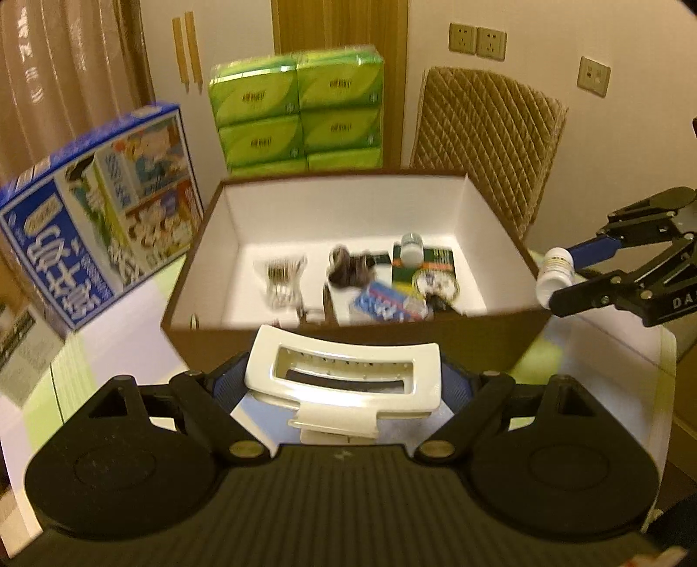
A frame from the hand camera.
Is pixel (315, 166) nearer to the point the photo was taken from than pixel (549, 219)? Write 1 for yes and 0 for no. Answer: 1
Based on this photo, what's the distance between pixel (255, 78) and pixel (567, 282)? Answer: The segment joining pixel (255, 78) and pixel (567, 282) has a length of 17.9 in.
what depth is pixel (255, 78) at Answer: The depth of pixel (255, 78) is 15.6 in.
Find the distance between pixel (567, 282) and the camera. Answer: The depth of pixel (567, 282) is 6.6 in.
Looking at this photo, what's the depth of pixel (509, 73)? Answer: The distance between the lens and pixel (509, 73) is 26.4 in.
